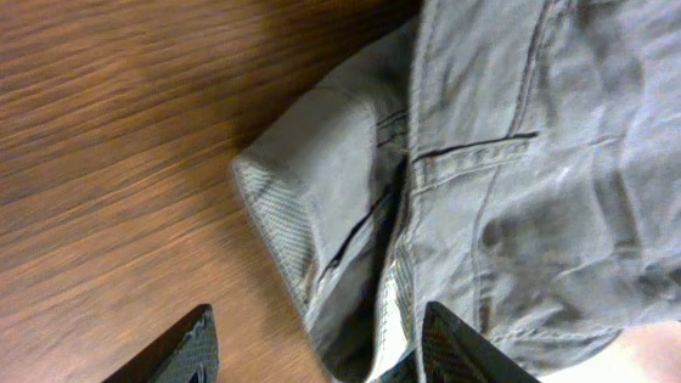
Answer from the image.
Along the approach axis only, how far from the fingertips to the grey cloth @ (476,179)? (Unit: centimetres) Answer: 6.2 centimeters
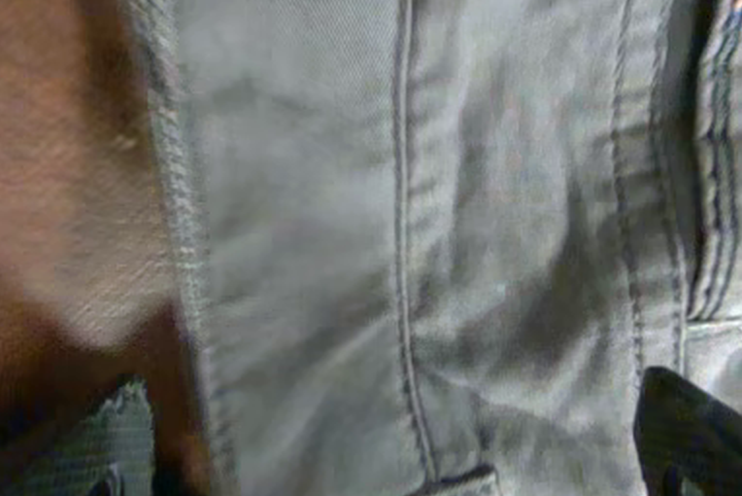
Along the approach axis only, how far from the fingertips to the grey cloth @ (583,72)? (Unit: centimetres) Answer: 5.5 centimeters
